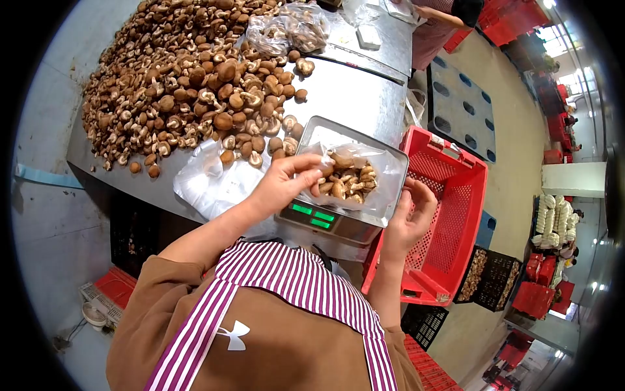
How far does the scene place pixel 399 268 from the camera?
12.48 inches

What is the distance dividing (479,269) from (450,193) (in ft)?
4.212

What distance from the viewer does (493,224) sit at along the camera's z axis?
1.788 metres

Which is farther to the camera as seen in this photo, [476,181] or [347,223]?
[476,181]

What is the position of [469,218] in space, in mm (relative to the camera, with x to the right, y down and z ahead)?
(657, 101, 676)

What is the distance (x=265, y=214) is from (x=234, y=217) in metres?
0.052

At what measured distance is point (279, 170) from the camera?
11.49 inches

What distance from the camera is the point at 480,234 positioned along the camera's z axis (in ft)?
5.729

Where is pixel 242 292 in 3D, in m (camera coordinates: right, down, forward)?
(-0.092, 0.121, 0.215)

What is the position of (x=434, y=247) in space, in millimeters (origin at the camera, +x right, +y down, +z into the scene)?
(601, 271, 873)

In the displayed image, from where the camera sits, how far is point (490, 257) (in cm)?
138.5

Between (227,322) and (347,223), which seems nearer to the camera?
(227,322)

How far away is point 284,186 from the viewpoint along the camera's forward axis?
29.0 centimetres

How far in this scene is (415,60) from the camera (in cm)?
113.6

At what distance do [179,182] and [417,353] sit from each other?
1.845m

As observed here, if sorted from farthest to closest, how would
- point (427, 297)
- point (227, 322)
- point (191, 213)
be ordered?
point (427, 297)
point (191, 213)
point (227, 322)

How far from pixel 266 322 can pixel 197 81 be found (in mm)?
665

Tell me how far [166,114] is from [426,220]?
2.648 ft

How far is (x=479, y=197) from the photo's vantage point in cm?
64.1

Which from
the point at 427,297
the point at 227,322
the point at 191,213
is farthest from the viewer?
the point at 427,297

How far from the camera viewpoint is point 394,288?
12.86 inches

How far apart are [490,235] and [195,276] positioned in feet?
9.358
